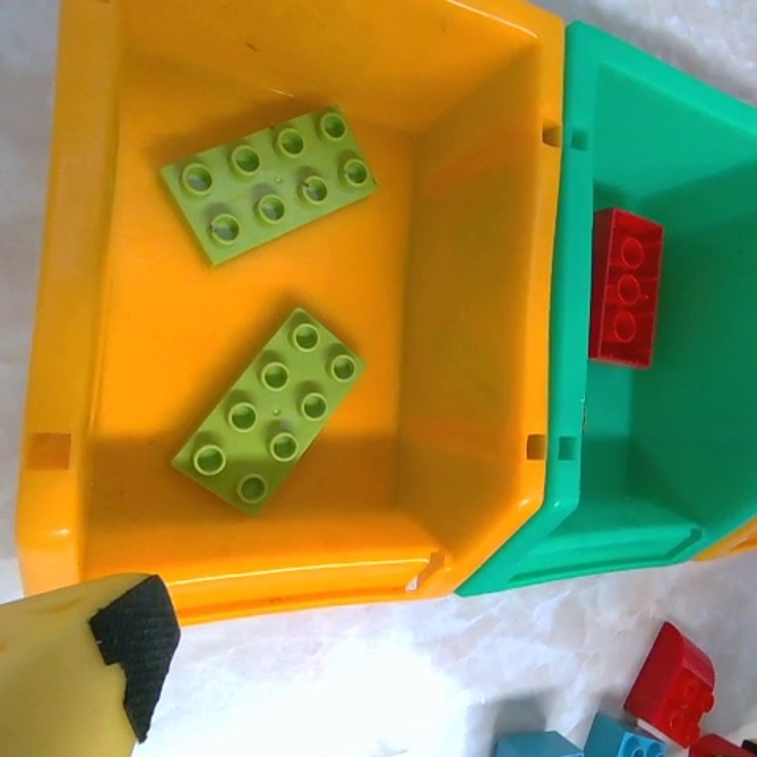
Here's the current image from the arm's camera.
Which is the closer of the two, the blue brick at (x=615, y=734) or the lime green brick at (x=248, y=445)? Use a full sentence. Of the two, the blue brick at (x=615, y=734) and the lime green brick at (x=248, y=445), the one nearest the camera is the lime green brick.
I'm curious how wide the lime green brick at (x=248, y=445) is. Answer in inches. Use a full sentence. The span of the lime green brick at (x=248, y=445) from edge to edge is 1.2 inches.
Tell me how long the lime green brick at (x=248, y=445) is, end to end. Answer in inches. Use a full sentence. At full length, the lime green brick at (x=248, y=445) measures close to 2.5 inches.
